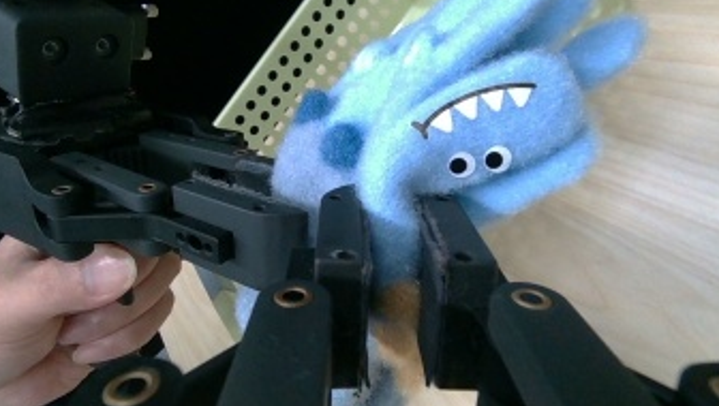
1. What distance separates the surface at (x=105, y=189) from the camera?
Close to 12.9 cm.
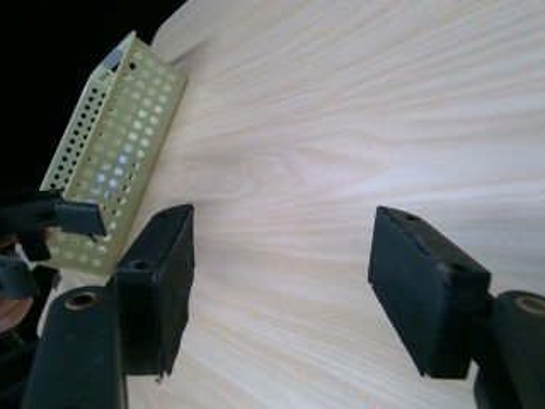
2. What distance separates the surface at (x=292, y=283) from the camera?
Close to 20.9 cm.
